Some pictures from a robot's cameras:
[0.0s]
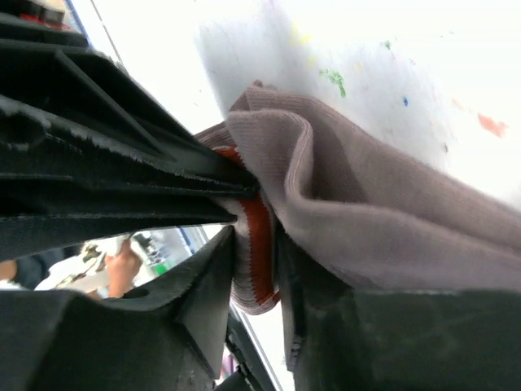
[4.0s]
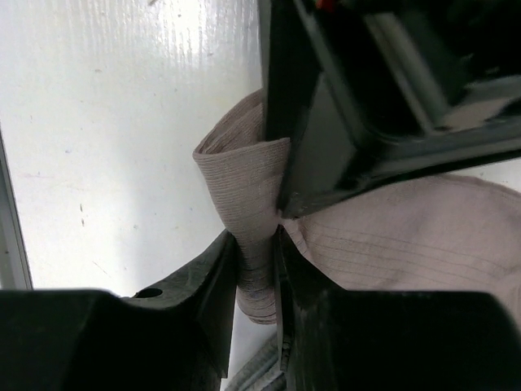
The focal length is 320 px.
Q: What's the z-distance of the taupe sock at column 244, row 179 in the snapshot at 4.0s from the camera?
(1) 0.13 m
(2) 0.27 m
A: 1
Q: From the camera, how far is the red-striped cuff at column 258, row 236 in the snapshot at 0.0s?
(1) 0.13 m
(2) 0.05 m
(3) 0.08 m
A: 1
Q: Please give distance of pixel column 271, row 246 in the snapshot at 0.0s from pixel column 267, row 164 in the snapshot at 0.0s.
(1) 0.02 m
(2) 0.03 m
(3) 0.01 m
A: 2
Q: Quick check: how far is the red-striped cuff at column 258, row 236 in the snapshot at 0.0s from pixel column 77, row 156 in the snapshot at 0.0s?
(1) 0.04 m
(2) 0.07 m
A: 2
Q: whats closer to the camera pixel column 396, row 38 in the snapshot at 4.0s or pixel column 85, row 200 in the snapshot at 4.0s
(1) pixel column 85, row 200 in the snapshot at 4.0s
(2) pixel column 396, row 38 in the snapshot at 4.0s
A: 2
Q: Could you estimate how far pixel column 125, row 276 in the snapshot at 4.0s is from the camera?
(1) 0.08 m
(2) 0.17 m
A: 2
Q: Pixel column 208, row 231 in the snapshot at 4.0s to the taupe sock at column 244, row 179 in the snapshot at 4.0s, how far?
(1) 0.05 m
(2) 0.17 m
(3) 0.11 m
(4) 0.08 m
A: 1
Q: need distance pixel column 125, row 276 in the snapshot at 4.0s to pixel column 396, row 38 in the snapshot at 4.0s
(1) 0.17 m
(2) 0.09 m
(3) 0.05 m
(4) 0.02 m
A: 1
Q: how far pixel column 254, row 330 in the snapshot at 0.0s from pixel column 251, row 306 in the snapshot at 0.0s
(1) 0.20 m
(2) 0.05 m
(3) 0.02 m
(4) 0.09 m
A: 1
